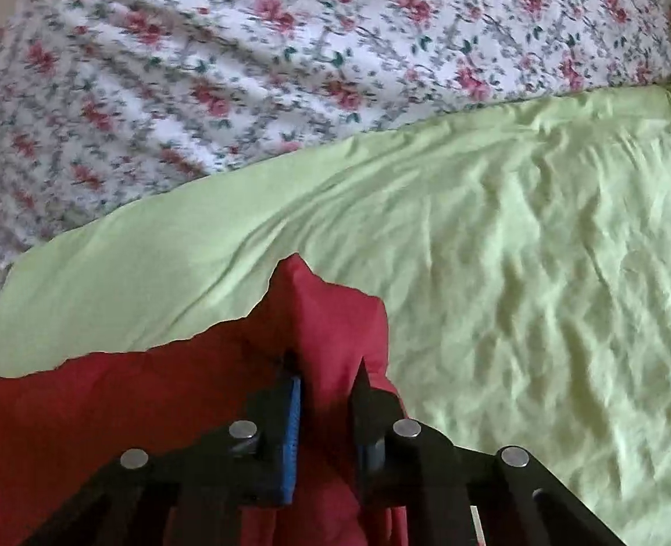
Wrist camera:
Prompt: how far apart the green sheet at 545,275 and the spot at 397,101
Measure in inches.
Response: 9.6 inches

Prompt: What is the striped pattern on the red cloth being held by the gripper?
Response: It has no stripes; it's plain red.

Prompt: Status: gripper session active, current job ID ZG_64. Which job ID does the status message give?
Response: ZG_64

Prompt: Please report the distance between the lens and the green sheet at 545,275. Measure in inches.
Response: 9.3 inches

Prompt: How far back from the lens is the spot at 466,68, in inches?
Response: 13.1 inches

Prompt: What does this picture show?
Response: A black two-fingered gripper holds a red cloth in front of a light green cloth and a white floral fabric.

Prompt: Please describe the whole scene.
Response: A black gripper is pinching a piece of red cloth, which bunches up between its two fingers. Behind it lies a wrinkled light green cloth, and beyond that is a white fabric printed with pink and red flowers and green leaves.

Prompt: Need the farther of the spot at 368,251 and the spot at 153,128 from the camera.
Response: the spot at 153,128

